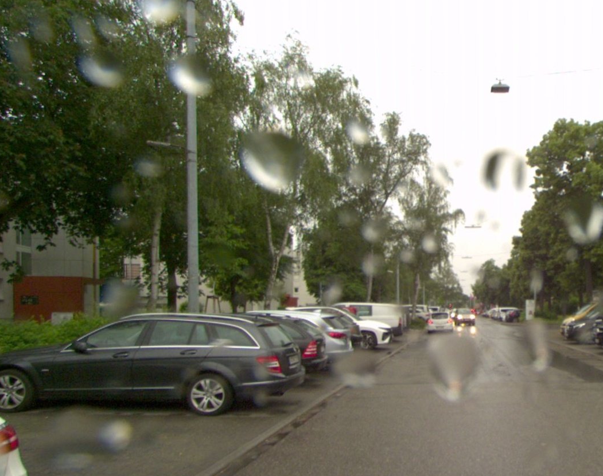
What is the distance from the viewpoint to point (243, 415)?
28.3 feet

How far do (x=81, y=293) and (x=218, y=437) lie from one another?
31425mm

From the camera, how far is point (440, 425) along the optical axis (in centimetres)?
700

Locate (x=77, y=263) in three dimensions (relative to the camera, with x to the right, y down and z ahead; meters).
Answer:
(-13.14, 1.95, 39.35)

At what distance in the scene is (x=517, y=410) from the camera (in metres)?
7.49

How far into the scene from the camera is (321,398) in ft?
33.0

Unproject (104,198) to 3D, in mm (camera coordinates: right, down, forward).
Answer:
(-7237, -1378, 24943)

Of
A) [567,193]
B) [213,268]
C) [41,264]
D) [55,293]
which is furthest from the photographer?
[41,264]

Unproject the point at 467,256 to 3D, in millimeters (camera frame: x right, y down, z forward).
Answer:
(21695, 2035, 66383)

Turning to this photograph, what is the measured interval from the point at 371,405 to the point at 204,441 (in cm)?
311

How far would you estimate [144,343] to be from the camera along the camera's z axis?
852 cm

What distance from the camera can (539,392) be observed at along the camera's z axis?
30.1ft

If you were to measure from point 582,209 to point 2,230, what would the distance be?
26.3m

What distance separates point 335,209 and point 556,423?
27168 millimetres

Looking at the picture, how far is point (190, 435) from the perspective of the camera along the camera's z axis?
7502 millimetres

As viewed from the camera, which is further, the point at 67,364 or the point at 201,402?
the point at 67,364

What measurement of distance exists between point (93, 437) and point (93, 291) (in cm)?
3448

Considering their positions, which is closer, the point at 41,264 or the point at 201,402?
the point at 201,402

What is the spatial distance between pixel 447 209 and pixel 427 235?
918 cm

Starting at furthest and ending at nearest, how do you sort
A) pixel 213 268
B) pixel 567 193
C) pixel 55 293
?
pixel 55 293, pixel 567 193, pixel 213 268

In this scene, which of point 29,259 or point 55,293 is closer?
point 55,293

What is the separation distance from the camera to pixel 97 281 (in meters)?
38.7

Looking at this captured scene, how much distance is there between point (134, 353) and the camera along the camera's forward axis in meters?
8.44
